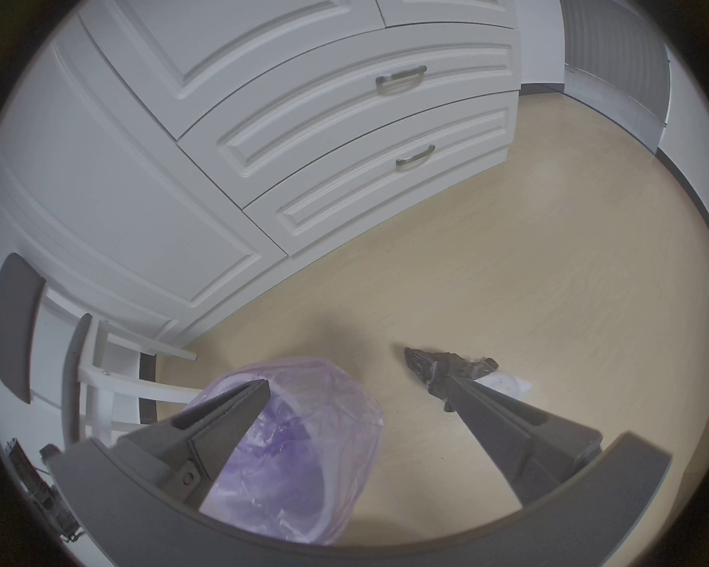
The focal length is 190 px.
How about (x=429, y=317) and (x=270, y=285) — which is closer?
(x=429, y=317)

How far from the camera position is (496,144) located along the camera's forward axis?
1.416ft

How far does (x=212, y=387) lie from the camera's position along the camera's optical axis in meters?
0.208

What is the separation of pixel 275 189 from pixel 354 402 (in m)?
0.391

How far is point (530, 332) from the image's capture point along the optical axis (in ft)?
1.004

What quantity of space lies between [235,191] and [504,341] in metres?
0.606

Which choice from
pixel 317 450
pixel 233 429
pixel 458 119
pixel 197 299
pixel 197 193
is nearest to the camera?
pixel 233 429

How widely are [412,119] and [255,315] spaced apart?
66.7 cm

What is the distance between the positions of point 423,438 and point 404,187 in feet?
1.870

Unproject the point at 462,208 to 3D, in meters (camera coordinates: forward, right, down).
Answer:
(0.487, 0.306, -0.212)

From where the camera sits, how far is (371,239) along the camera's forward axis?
0.544m

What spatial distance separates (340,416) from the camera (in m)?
0.169

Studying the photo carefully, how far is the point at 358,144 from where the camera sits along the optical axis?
341mm

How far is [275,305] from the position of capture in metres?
0.559

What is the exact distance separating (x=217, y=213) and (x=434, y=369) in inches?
19.28

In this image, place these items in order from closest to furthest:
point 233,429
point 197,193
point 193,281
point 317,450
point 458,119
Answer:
point 233,429 → point 317,450 → point 197,193 → point 458,119 → point 193,281

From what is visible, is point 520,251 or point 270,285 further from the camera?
point 270,285

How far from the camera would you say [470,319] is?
0.366 metres

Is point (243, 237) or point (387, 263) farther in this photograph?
point (387, 263)

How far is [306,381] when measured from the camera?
20.0 centimetres

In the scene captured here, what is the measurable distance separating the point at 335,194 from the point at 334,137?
127mm

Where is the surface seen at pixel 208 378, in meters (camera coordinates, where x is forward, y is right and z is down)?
(0.525, -0.497, 0.322)

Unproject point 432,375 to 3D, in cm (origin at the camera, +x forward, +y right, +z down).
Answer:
(26.3, 11.7, 13.6)
